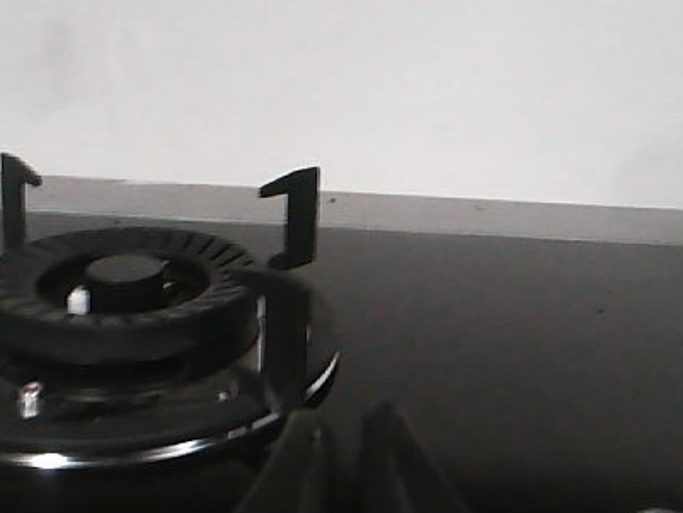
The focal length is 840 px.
more remote of the surface at column 218, row 283 and the surface at column 89, row 387: surface at column 218, row 283
Euclidean the surface at column 218, row 283–the surface at column 545, row 147 (centimetres): 32.6
range to the surface at column 123, row 433 (centimetres): 28.0
how much farther the surface at column 545, row 147 is than the surface at column 29, row 368 (centimetres): 28.1
camera range to the surface at column 430, row 200 (centimetres): 60.6
d(the surface at column 404, row 167, the surface at column 123, row 433) (centimetres): 36.8
